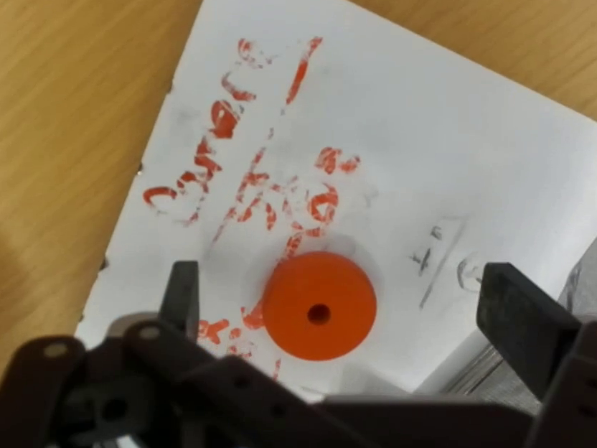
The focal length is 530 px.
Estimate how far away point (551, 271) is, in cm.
18.5
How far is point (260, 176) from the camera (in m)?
0.171
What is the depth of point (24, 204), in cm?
17.4
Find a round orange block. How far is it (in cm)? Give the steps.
Location: (317, 299)
Edges: (262, 306), (376, 306)
Span in the image = 376 - 262 = 114 px
Physical span ~ 3.7 cm
Distance from the camera = focal length * physical span / span in the image = 530 * 3.7 / 114 = 17.2 cm
